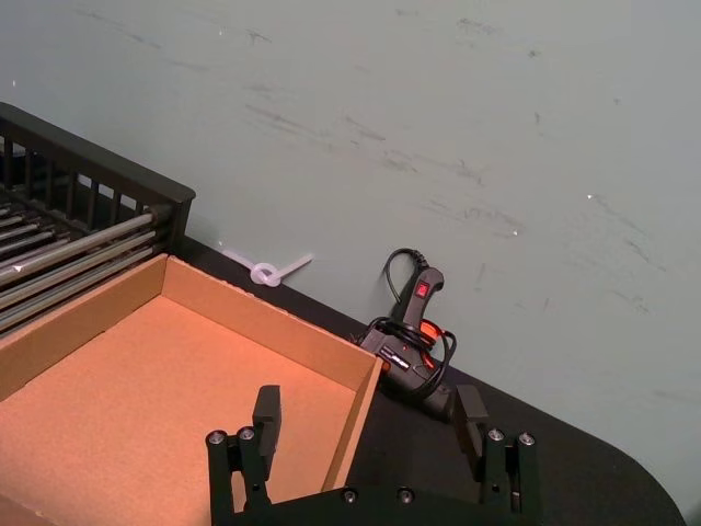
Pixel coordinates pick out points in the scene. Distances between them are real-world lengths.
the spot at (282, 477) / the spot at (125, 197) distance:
30.6 cm.
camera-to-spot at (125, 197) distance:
41.7 cm.
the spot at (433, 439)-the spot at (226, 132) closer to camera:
The spot at (433, 439).
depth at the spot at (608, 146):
31.8 cm.
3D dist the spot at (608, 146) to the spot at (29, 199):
49.5 cm.
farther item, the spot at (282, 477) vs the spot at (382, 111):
The spot at (382, 111).
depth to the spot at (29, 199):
39.3 cm.
